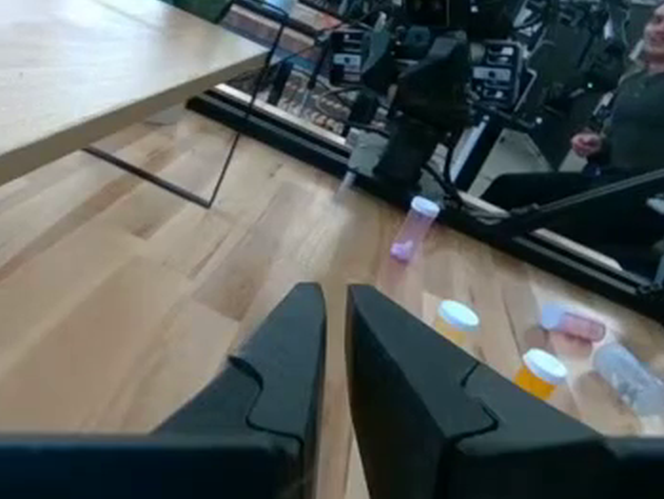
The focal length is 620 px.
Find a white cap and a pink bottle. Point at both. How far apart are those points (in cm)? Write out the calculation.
White cap: at (543, 362), depth ≈ 39.3 cm
Pink bottle: at (425, 210), depth ≈ 59.5 cm
Gap across the image ≈ 10.1 cm
Depth gap = 59.5 - 39.3 = 20.2 cm
Total distance = √(gap across the image² + depth gap²) = √(10.1² + 20.2²) = 22.6 cm
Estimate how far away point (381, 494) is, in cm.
8.3
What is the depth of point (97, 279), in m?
0.393
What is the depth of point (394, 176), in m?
0.757
